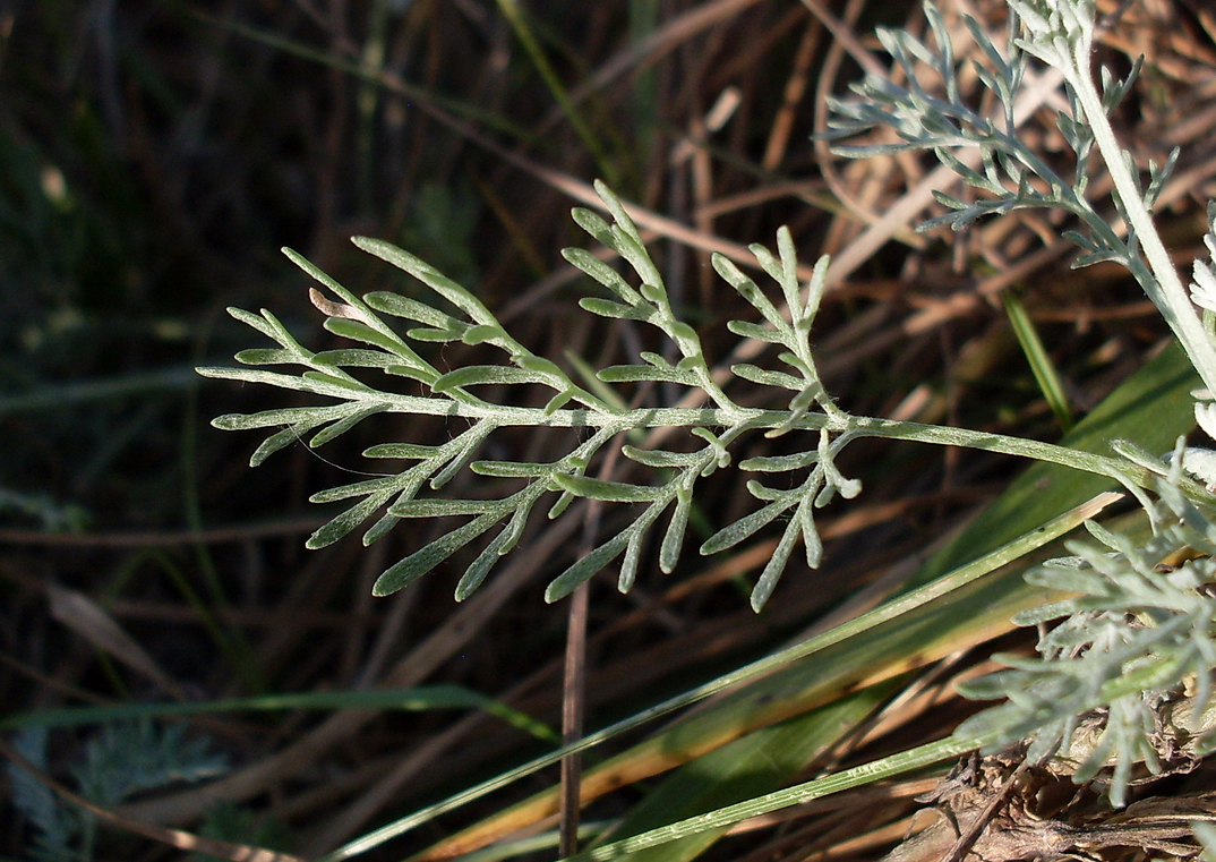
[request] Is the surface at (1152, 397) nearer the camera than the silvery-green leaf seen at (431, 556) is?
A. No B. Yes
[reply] A
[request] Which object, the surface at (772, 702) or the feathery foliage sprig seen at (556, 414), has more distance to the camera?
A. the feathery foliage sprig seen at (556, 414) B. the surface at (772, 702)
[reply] B
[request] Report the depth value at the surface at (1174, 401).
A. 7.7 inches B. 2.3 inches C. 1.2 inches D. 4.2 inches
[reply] D
